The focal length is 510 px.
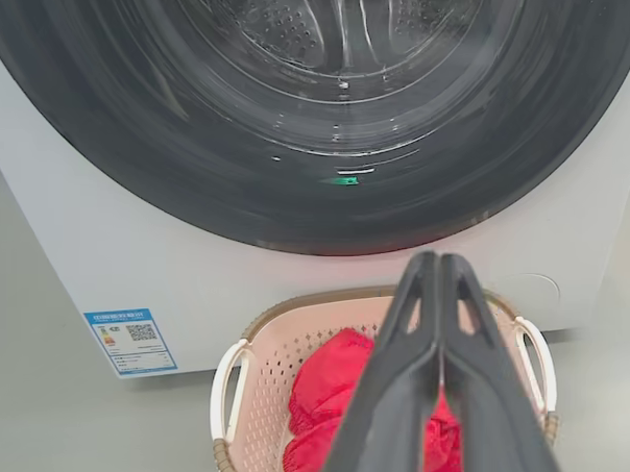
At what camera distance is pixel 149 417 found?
0.626m

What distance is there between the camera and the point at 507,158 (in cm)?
38.9

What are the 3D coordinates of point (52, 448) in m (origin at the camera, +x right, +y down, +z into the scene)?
(-0.267, 0.219, 0.615)

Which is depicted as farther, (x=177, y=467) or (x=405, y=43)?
(x=177, y=467)

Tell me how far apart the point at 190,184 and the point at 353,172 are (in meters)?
0.129

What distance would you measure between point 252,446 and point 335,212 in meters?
0.218

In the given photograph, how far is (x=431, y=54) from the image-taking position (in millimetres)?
412

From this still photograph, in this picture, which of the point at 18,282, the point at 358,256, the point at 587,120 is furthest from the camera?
the point at 18,282

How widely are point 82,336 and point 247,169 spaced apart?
425mm

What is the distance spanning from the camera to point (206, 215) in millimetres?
447

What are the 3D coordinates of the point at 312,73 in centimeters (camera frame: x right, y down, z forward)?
(-0.2, -14.1, 44.3)

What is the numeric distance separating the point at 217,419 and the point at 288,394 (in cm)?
13.9

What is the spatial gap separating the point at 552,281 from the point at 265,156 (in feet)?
1.119

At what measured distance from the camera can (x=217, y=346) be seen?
0.602m

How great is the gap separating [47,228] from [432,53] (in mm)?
371

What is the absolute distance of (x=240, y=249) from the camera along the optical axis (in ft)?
1.675

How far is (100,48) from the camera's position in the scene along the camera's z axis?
0.381m

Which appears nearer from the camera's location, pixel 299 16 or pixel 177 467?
pixel 299 16

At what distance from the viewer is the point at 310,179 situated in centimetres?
42.9

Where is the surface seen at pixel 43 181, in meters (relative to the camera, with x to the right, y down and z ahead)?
(-0.221, -0.047, 0.471)

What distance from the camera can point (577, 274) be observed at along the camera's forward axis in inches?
20.80

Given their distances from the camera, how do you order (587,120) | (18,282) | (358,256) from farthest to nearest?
1. (18,282)
2. (358,256)
3. (587,120)

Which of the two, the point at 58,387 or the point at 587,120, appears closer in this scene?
the point at 587,120
